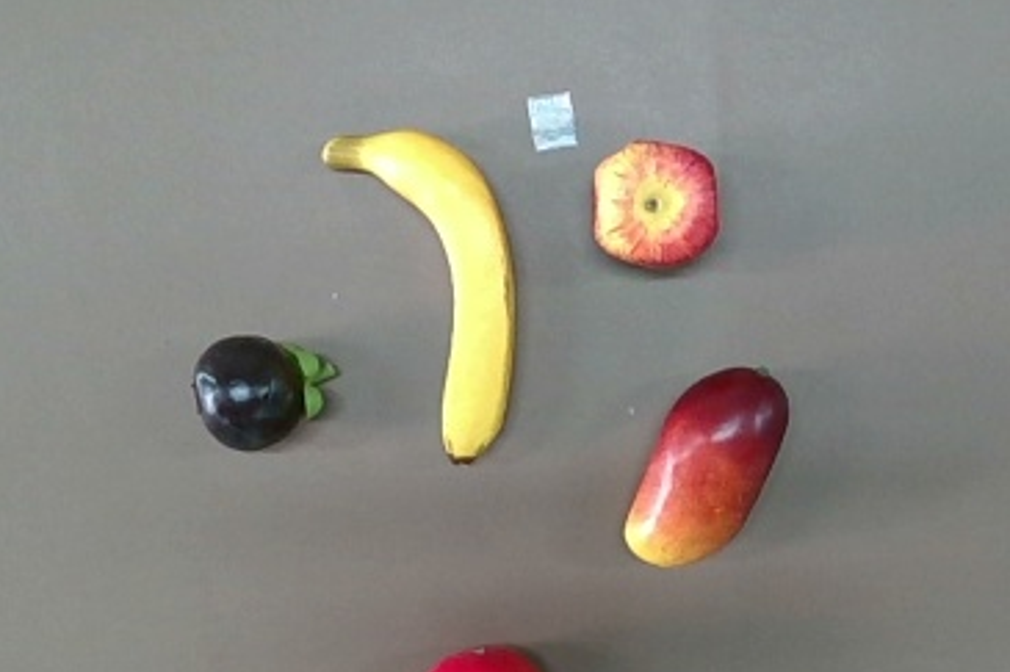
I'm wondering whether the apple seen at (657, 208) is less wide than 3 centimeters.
No.
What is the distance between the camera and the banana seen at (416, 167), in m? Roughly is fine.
I'd say 0.57 meters.
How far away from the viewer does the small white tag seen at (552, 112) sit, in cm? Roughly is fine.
59 centimeters, roughly.
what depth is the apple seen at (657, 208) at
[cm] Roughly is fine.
It's about 55 centimeters away.
